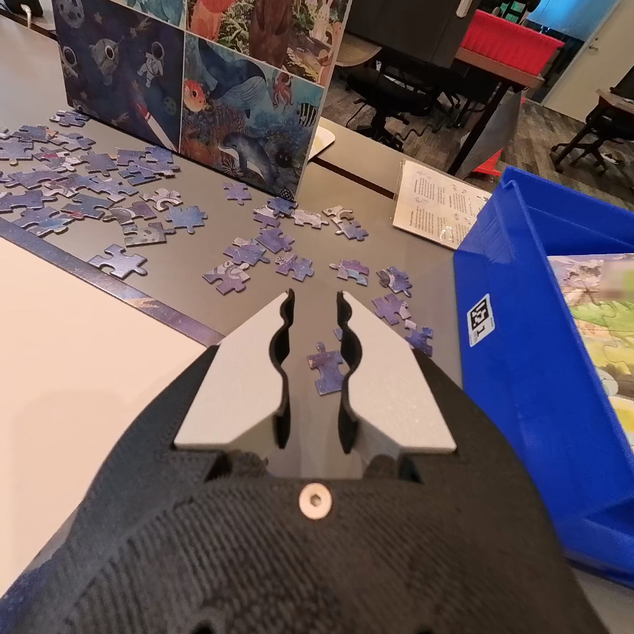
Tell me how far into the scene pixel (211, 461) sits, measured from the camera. 0.060 m
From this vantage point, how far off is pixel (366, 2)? 0.246 m
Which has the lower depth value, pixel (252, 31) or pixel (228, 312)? pixel (228, 312)
